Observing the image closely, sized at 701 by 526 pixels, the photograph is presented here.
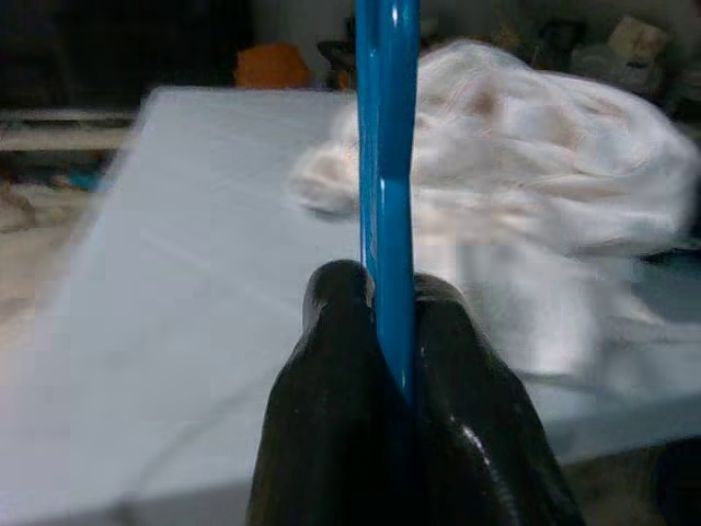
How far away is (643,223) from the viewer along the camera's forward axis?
0.27 meters

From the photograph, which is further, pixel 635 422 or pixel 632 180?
pixel 632 180

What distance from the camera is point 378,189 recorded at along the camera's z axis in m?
0.07

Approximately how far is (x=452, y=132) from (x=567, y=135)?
8.7cm

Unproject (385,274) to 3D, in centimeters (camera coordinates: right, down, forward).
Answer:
(0.5, 0.2, 6.9)

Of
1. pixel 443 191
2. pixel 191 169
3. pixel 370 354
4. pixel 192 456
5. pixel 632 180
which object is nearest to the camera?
pixel 370 354

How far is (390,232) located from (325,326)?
1.8 cm

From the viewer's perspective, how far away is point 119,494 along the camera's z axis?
14.8 cm

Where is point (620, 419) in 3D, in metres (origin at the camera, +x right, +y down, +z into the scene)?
(0.132, 0.076, 0.217)

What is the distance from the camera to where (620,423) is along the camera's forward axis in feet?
0.71

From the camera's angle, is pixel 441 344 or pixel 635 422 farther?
pixel 635 422

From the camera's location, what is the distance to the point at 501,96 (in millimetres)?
334

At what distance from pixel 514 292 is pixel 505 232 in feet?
0.18

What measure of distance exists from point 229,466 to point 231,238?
6.91 inches

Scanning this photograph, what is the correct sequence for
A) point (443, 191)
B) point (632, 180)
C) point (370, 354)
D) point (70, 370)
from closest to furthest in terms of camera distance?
point (370, 354) → point (70, 370) → point (632, 180) → point (443, 191)

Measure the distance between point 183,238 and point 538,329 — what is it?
8.97 inches

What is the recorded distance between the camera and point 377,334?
0.07 meters

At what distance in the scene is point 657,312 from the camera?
0.998 feet

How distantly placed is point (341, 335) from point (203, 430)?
0.13 m

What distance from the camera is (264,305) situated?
246 millimetres

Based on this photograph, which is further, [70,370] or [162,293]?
[162,293]

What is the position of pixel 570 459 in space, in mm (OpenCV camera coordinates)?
(107, 97, 218)

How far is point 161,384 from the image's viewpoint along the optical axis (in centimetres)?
18.9
